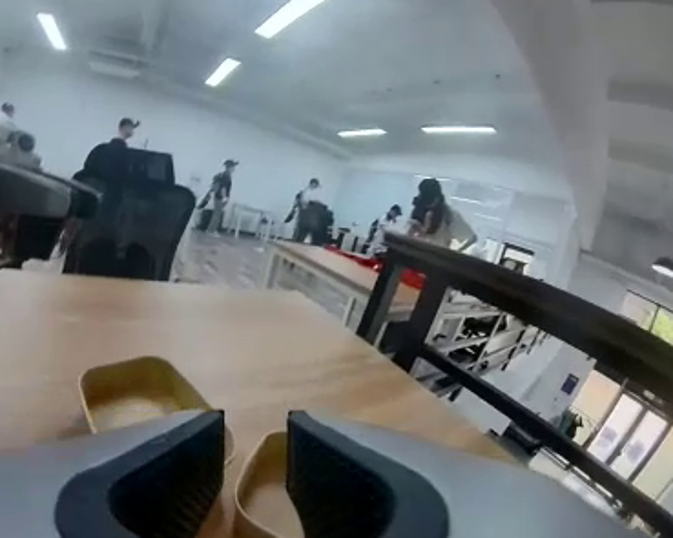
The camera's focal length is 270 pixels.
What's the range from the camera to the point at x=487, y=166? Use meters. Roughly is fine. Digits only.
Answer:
4.83
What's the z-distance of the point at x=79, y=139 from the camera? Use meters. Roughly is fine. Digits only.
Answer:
3.32
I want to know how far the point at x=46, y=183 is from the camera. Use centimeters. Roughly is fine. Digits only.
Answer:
12
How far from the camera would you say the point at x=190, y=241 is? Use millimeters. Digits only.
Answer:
4112
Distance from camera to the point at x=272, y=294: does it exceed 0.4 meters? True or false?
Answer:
true
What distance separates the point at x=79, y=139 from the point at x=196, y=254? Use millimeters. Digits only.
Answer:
3364
